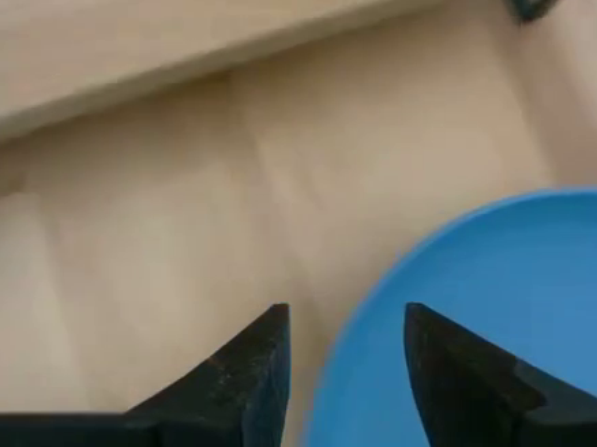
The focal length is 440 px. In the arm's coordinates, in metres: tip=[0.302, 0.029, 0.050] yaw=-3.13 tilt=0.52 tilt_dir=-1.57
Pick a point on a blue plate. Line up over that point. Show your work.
Blue plate: pixel (593, 277)
Where the gripper would land: (335, 317)
Gap right in the image ≈ 0.107 m
Gap up in the image ≈ 0.017 m
Image right, in the arm's axes = (cos(yaw), sin(yaw)) = (cos(-3.13), sin(-3.13)) = (-1.000, -0.012)
Image up, in the arm's axes = (-sin(yaw), cos(yaw)) = (0.012, -1.000)
Move = gap right × image right + gap up × image up = 0.107 × (-1.000, -0.012) + 0.017 × (0.012, -1.000) = (-0.107, -0.018) m
Goal = tip + move = (0.302, 0.029) + (-0.107, -0.018) = (0.195, 0.011) m
Length of the move = √((-0.107)² + (-0.018)²) = 0.109 m
Lined up before the move (within 0.02 m)? 0.109 ≥ 0.02, so no
